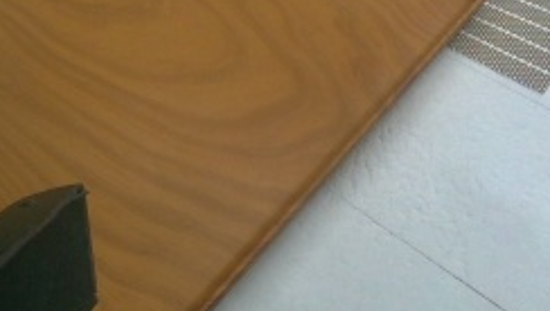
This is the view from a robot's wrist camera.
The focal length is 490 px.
Q: What depth would a depth sensor at the camera report for the spot at (x=382, y=260) in centimeters? Reply in plain English.
A: It's 18.1 cm away.
Q: Need depth of the spot at (x=16, y=289) from the camera. (in centimeters) Reply in plain English.
A: I'd say 6.7 cm.
Q: Where along the depth axis is the spot at (x=485, y=1), counting from the camera in centimeters? Reply in plain English.
A: About 24.8 cm from the camera.
